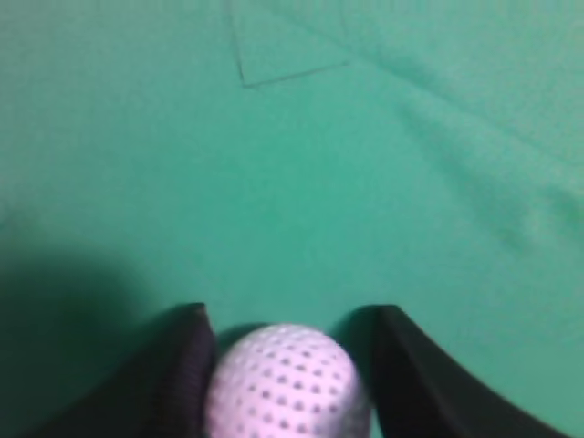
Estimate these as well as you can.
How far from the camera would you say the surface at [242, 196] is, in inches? Roughly 5.4 inches.
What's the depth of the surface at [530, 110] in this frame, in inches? Roughly 5.2 inches.
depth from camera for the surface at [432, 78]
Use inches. Roughly 5.3 inches.
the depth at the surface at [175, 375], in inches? Roughly 3.2 inches.
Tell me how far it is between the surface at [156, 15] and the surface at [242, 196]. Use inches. Roughly 2.4 inches.
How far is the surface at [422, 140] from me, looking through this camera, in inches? Roughly 5.3 inches.
